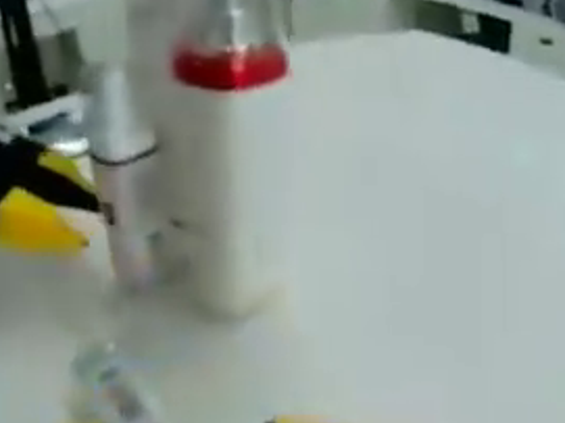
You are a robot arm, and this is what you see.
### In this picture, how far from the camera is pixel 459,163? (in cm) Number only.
37.6

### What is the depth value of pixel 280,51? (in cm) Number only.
15.6

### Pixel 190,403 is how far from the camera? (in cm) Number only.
17.1

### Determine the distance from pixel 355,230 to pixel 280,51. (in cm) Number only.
15.3

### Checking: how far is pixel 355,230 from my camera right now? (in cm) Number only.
28.3

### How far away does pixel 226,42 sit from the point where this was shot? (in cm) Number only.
14.3

